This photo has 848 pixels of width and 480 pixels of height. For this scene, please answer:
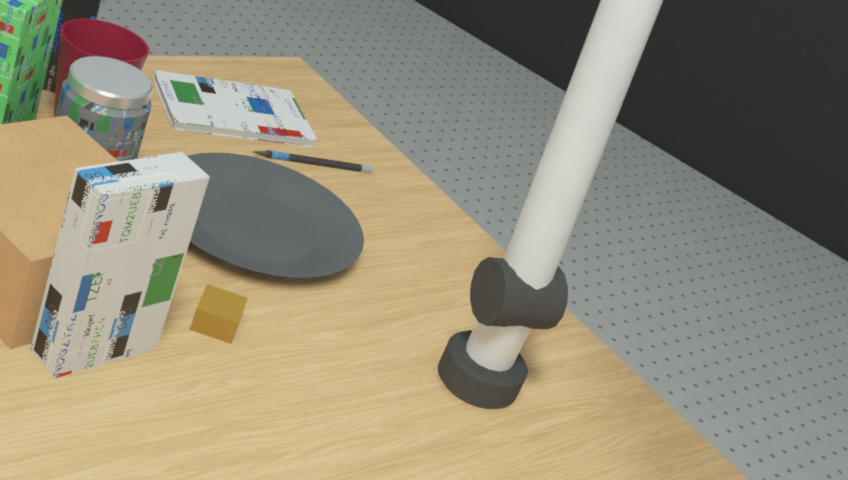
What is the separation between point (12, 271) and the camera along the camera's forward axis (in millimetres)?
969

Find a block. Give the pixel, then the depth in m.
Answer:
(218, 313), 1.087 m

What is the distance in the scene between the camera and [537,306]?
3.619ft

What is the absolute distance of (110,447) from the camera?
3.089ft

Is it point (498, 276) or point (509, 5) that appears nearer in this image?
point (498, 276)

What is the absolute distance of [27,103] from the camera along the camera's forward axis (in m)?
1.183

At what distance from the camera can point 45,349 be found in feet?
3.226

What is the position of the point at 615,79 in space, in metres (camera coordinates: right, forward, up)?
(0.156, 1.022, 0.130)

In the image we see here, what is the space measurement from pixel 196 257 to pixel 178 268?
0.178m

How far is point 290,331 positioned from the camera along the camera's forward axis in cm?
114.3

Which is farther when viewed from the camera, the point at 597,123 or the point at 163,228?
the point at 597,123

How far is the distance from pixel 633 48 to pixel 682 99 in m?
3.040

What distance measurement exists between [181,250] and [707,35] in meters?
3.129

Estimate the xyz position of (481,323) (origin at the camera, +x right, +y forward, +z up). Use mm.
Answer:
(51, 1115, -74)

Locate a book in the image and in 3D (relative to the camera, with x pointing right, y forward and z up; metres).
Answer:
[232, 109], at (-0.220, 1.444, 0.150)

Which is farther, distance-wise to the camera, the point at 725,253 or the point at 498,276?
the point at 725,253

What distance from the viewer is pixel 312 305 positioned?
3.905 ft

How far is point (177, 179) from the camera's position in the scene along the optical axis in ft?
3.119

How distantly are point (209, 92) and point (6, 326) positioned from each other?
0.534 m
